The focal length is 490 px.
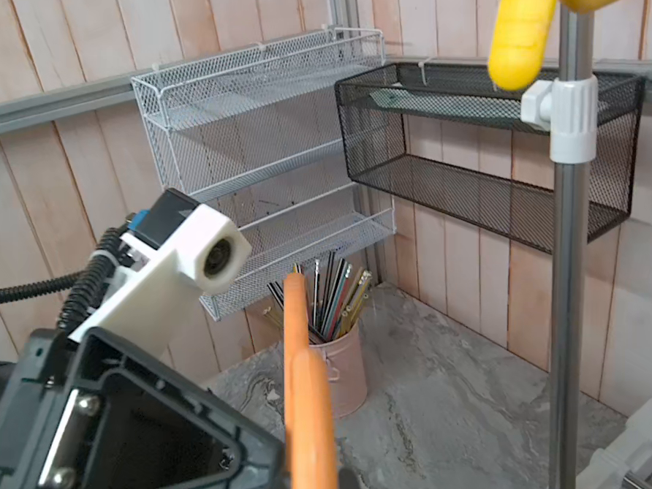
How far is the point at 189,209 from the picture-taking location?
8.70 inches

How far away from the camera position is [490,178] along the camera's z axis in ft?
2.041

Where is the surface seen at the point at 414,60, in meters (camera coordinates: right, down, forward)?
(0.127, -0.251, 0.702)

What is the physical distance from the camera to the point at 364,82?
0.666 metres

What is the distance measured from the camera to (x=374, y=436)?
0.639 meters

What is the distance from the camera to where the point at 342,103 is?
67.4 cm

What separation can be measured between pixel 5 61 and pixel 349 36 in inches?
19.31

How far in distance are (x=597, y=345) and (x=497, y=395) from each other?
0.462 feet

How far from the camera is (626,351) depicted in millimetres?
609

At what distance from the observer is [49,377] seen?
7.12 inches

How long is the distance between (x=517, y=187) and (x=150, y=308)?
497mm

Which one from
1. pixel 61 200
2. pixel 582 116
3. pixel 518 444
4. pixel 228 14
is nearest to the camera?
pixel 582 116

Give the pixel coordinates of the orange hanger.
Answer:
[313,441]

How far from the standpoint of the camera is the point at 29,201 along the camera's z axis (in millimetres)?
633

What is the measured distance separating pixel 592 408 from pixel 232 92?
588 millimetres

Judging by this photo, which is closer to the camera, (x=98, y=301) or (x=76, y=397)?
(x=76, y=397)

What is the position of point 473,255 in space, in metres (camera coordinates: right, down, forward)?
(0.231, 0.014, 0.781)

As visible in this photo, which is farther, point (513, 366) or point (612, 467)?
point (513, 366)
